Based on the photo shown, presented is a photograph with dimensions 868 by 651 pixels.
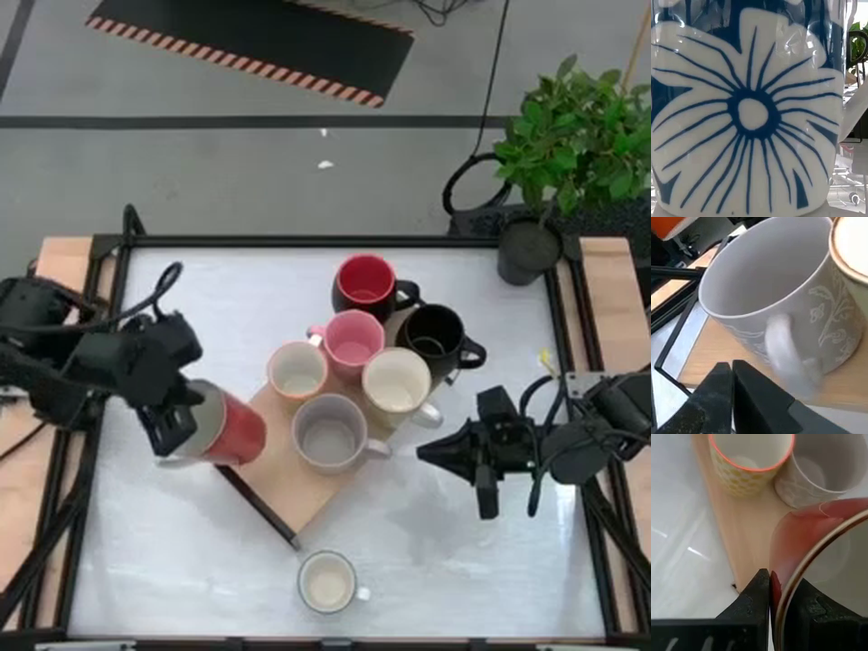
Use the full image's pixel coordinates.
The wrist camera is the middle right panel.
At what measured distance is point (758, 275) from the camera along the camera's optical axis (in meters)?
0.241

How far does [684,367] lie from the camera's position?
0.323 meters

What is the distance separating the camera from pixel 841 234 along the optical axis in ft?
0.472

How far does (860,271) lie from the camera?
0.414 feet

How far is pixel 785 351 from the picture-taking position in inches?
6.76

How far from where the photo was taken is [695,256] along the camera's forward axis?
266.7cm

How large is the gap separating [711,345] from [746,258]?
0.119 m

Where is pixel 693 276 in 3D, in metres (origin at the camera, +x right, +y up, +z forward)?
(-0.139, 0.104, 0.640)

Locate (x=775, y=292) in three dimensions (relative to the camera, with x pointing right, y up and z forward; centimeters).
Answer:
(1.1, 2.6, 25.2)

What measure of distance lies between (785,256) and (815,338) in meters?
0.069

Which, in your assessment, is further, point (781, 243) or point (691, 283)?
point (691, 283)

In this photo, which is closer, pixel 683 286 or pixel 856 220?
pixel 856 220

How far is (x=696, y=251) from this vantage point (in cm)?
270.9

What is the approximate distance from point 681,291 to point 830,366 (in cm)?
52.2

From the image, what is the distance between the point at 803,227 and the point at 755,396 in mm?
170

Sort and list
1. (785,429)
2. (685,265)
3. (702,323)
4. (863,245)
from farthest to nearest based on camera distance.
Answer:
(685,265)
(702,323)
(863,245)
(785,429)

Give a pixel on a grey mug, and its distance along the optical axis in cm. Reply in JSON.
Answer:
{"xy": [786, 299], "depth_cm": 17.6}

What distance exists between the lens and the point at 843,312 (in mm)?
212
